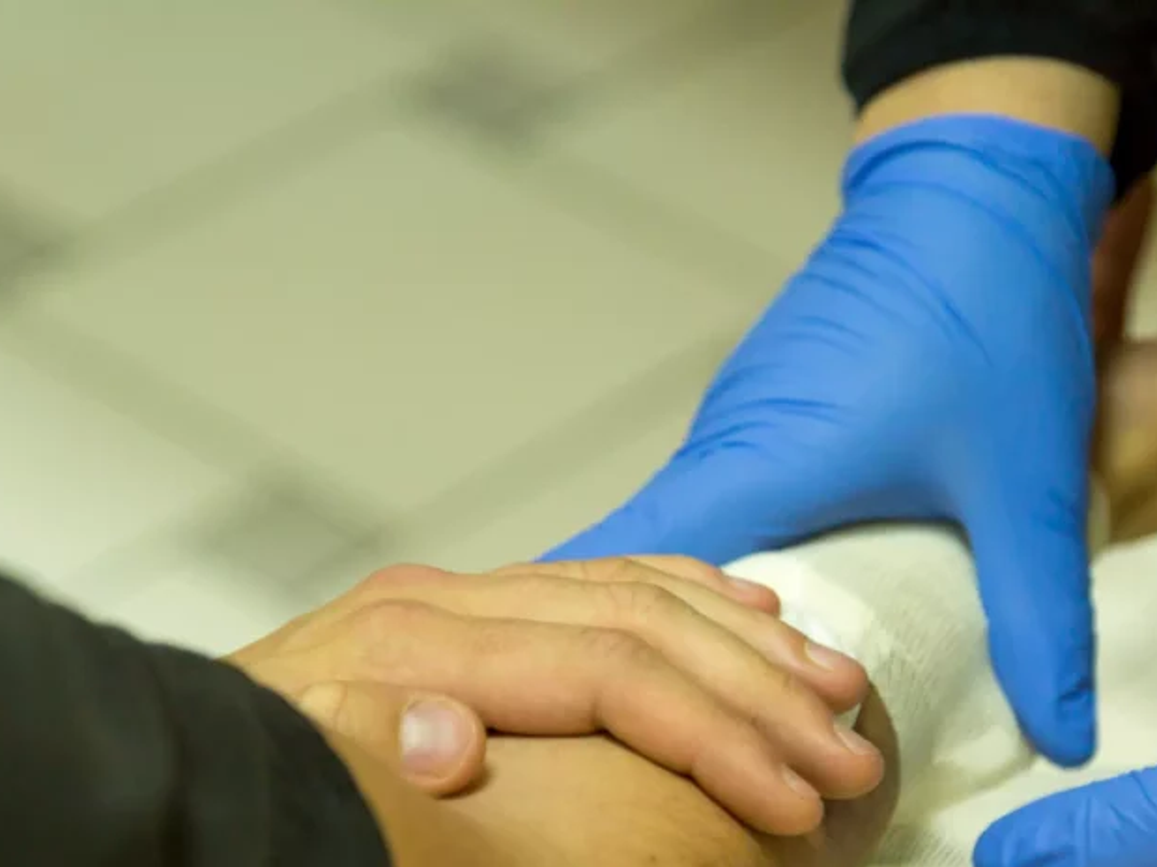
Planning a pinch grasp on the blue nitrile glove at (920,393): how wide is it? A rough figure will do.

10 cm

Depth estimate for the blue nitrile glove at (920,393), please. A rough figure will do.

79 cm

